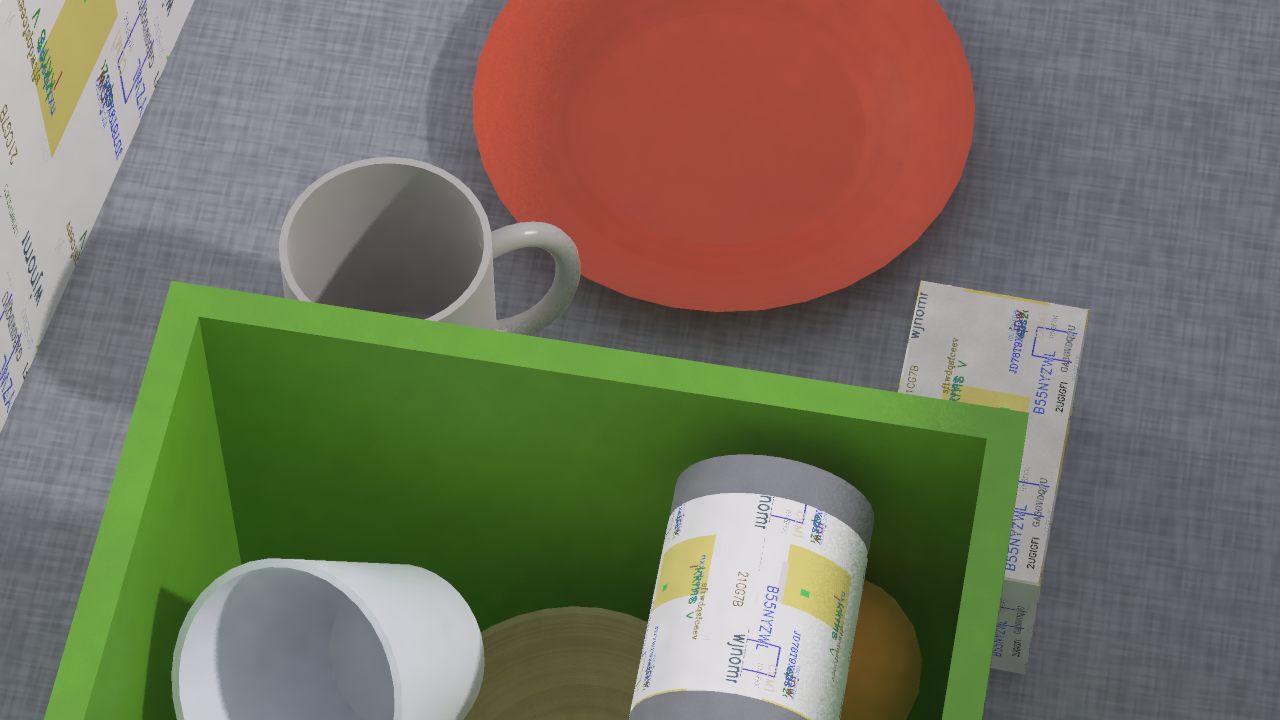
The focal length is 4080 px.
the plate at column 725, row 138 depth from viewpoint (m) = 1.71
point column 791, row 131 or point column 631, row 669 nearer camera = point column 631, row 669
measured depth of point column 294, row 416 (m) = 1.46
